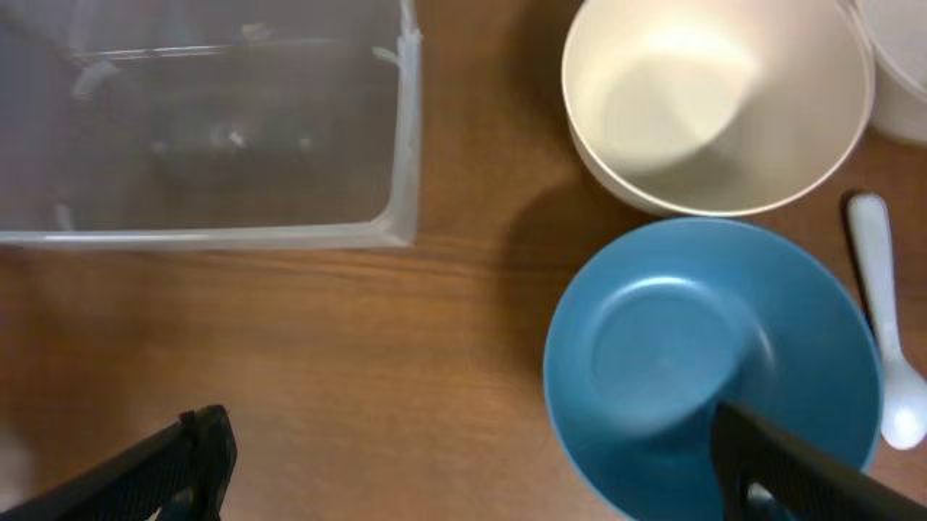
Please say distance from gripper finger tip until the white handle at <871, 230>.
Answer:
Approx. 33.7 cm
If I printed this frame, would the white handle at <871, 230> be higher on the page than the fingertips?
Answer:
Yes
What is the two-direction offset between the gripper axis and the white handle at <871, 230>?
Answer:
Right 26.2 cm, down 3.6 cm
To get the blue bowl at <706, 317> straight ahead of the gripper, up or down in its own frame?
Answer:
Down
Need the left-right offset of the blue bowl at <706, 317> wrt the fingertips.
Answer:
Right 15.9 cm
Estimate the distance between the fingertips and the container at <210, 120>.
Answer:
Approx. 35.8 cm
